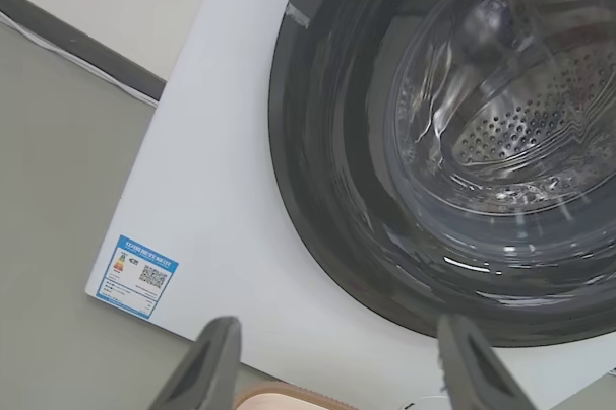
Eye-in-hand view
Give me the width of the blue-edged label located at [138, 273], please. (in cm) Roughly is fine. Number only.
7
